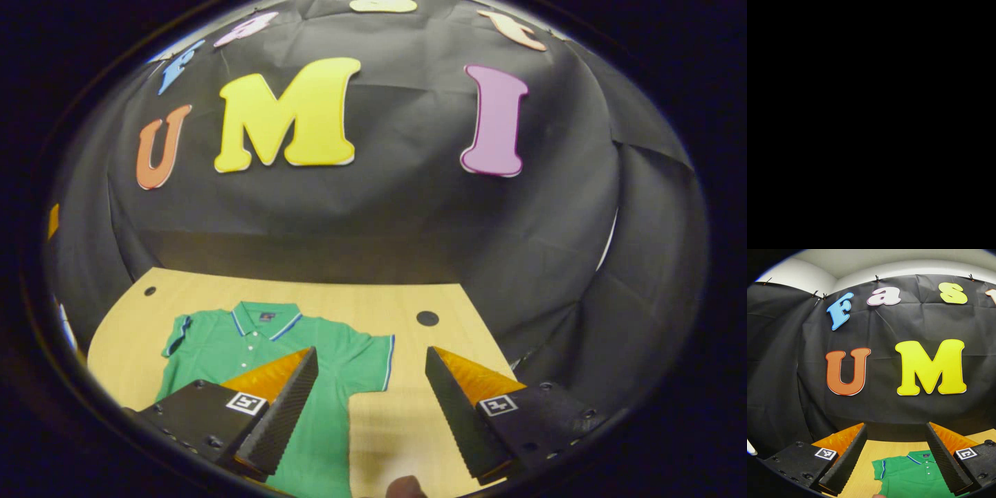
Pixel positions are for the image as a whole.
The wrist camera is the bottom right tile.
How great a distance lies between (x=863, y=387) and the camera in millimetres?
527

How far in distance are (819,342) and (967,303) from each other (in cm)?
94.6

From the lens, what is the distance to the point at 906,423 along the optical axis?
1.455 feet

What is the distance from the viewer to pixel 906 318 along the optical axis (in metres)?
0.461

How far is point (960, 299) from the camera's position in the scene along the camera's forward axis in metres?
0.333

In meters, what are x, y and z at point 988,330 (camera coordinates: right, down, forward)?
(0.564, -0.270, 0.268)

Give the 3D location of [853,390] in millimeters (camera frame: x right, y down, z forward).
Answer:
(-96, 94, 546)

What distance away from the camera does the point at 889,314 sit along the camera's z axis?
1.636 ft

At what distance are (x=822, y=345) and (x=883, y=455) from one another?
0.756 metres

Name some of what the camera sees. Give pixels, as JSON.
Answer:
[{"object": "shirt", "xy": [913, 473]}]

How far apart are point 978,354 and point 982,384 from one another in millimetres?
168

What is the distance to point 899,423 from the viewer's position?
0.455 m

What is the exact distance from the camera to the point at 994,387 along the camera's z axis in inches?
10.43

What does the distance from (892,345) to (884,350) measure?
4.5 centimetres

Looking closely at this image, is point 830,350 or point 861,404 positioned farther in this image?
point 830,350

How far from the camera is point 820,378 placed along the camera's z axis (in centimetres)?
61.8

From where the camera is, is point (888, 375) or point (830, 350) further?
point (830, 350)
